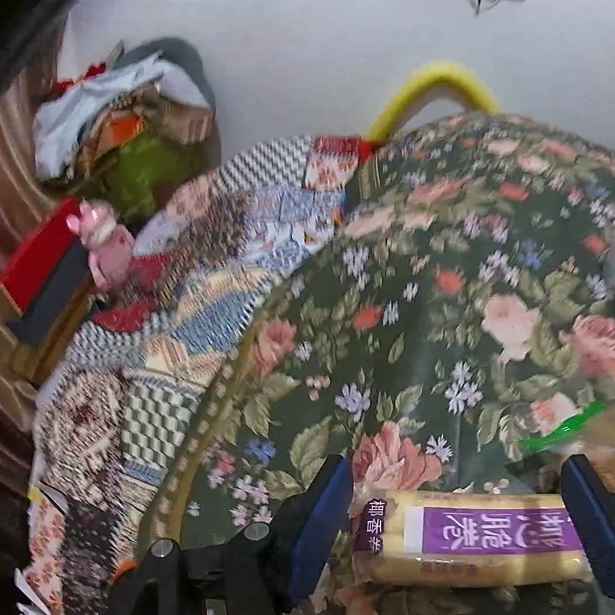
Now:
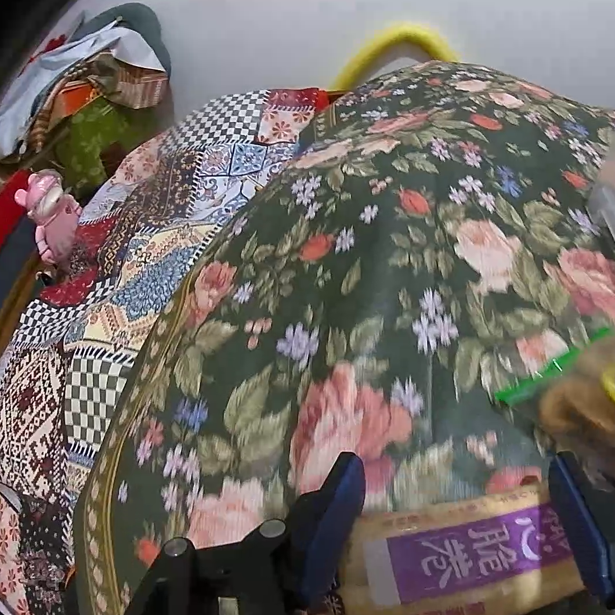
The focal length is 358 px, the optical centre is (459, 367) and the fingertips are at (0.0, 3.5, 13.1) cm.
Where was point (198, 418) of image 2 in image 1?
[267, 454]
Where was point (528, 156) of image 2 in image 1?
[551, 226]
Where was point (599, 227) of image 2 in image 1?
[614, 290]
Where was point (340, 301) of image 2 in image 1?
[387, 368]
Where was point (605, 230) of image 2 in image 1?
out of view
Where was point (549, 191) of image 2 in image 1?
[569, 259]
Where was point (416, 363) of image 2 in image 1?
[447, 422]
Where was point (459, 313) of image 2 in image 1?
[484, 380]
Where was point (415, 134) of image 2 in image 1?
[450, 208]
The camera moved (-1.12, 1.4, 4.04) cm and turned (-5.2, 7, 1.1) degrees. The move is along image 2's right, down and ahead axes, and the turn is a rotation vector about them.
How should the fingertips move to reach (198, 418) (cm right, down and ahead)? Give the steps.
Same point in image 1: (267, 454)
Lens distortion: too large to triangulate
Estimated depth ≈ 14.5 cm
Right of the camera ≈ -13.2 cm
Down from the camera ≈ 2.6 cm
From the fingertips = (right, down, depth) − fingertips = (-13.2, 2.6, 14.5) − (0.0, 3.5, 13.1) = (-13.2, -0.9, 1.4) cm
Would closing now pinch that exact spot? no
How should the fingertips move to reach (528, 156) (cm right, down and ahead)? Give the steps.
Same point in image 1: (551, 226)
Lens distortion: too large to triangulate
Estimated depth ≈ 23.5 cm
Right of the camera ≈ 5.3 cm
Down from the camera ≈ -16.0 cm
From the fingertips = (right, down, depth) − fingertips = (5.3, -16.0, 23.5) − (0.0, 3.5, 13.1) = (5.3, -19.5, 10.4) cm
Would closing now pinch that exact spot? no
